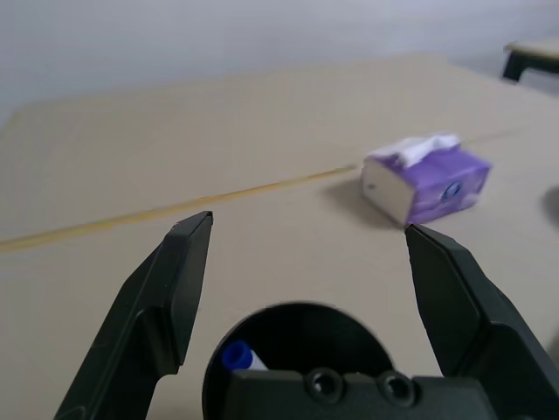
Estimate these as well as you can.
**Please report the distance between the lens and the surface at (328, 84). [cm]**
Roughly 85.0 cm from the viewpoint.

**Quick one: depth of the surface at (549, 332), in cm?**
Depth: 29.3 cm.

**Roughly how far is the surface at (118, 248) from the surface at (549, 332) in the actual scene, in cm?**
It's about 43.4 cm.

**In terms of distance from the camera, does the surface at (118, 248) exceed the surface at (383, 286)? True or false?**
true

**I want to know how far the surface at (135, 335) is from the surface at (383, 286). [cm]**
Best guess: 30.3 cm.

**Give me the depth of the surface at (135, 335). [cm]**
Somewhere near 7.2 cm.

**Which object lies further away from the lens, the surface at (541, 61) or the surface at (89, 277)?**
The farther one is the surface at (541, 61).

